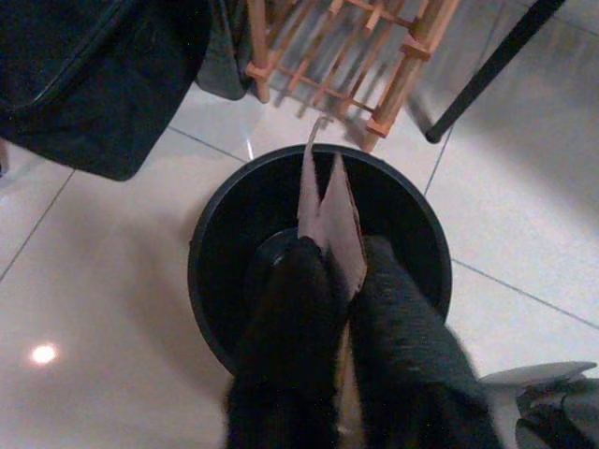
farthest of the spot at (x=260, y=96) and the spot at (x=377, y=326): The spot at (x=260, y=96).
deeper object, the spot at (x=39, y=256) vs the spot at (x=283, y=156): The spot at (x=39, y=256).
lens-to-spot at (x=309, y=45) distance: 0.70m.
the spot at (x=84, y=322) depth estimate: 0.58m.
camera-to-spot at (x=87, y=123) distance: 0.48m.
true distance the spot at (x=377, y=326) to the spot at (x=309, y=45): 0.73m.
